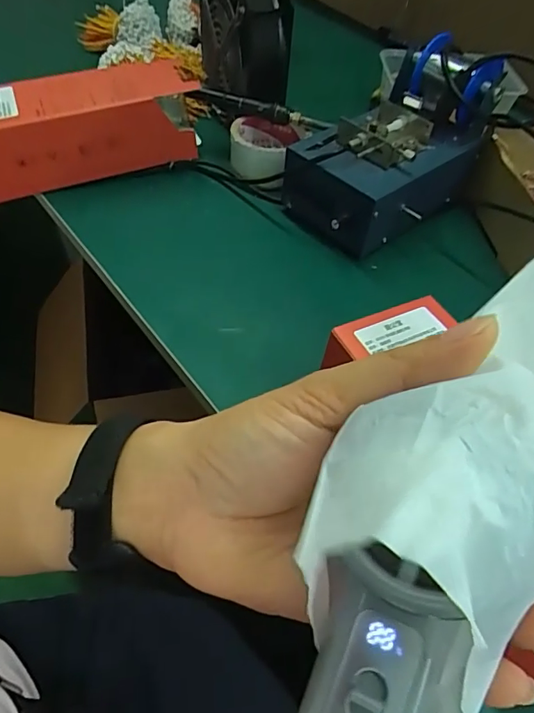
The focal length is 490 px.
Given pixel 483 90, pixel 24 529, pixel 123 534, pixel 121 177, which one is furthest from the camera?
pixel 121 177

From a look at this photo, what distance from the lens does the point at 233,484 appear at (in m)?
0.164

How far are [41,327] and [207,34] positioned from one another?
70.6cm

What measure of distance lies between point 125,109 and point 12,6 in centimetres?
97.8

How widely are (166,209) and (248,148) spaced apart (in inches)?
4.31

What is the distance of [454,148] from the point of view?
0.478 meters

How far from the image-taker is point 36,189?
0.517 metres

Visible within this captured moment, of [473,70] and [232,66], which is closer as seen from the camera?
[473,70]

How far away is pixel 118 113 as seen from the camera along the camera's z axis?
0.495m

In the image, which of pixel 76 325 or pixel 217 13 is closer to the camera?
pixel 217 13

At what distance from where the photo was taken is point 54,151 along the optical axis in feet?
1.628

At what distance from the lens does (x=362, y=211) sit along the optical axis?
43.7 centimetres

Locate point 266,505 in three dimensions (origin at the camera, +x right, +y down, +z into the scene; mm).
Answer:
(0, 52, 166)

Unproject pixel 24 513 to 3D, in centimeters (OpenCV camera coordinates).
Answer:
(-10.7, 7.0, 21.2)

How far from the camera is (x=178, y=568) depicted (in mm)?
174

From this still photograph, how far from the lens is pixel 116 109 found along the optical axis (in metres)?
0.491

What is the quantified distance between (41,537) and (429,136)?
0.475 meters

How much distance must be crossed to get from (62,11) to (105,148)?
0.814 m

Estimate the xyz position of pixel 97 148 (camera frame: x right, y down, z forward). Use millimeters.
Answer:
(-179, -217, 516)

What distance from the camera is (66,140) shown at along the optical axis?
1.621 ft

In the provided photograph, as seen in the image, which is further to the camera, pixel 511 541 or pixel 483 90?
pixel 483 90

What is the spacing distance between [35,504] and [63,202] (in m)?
0.404

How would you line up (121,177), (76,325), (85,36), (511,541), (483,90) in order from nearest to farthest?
(511,541)
(483,90)
(121,177)
(85,36)
(76,325)
